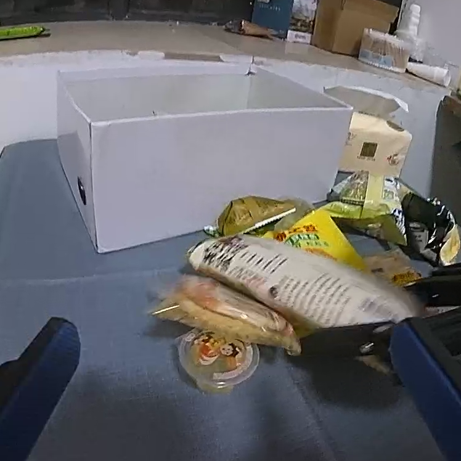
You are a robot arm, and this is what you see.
How far off is the open white box from whoever took this picture? Round it.

13 inches

Does the jelly cup measure wider than 1.4 inches across?

Yes

The jelly cup — depth? Round it.

8 inches

